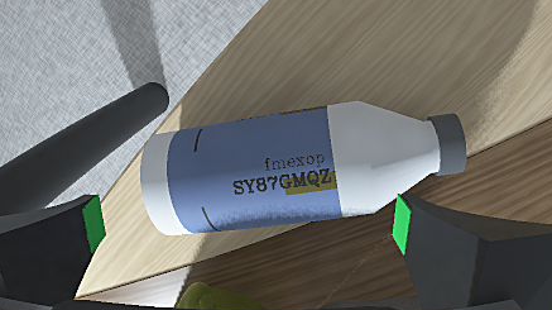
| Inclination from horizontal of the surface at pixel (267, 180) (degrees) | 14 |
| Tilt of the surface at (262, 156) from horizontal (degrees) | 37 |
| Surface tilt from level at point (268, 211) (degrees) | 20 |
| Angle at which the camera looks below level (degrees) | 67 |
